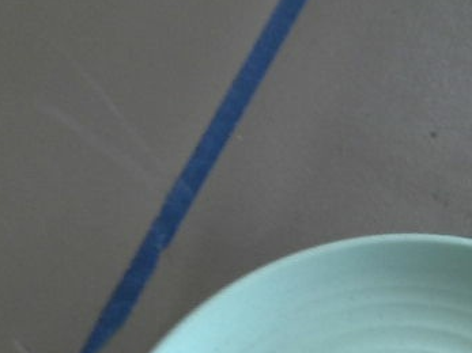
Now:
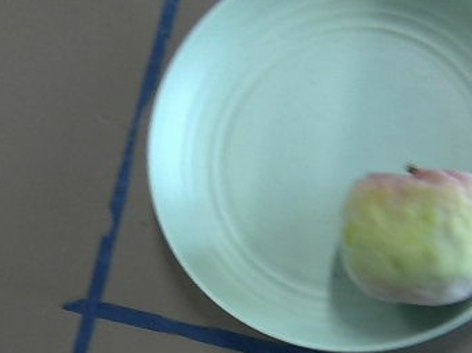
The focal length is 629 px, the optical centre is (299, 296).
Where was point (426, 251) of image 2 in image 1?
out of view
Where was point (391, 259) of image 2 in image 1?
out of view
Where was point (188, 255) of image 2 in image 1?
out of view
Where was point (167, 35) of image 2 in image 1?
[165, 243]
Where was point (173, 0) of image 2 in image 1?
[188, 191]
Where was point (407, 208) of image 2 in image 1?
out of view
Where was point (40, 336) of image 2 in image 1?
out of view
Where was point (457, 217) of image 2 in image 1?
out of view
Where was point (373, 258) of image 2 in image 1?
out of view
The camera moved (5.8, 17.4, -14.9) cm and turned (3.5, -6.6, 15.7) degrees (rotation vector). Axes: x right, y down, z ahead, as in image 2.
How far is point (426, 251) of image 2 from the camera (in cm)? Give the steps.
Same point in image 1: out of view, so can't triangulate
Estimated depth: about 28.9 cm
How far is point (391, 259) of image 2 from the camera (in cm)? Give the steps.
Same point in image 1: out of view, so can't triangulate
Estimated depth: about 29.4 cm
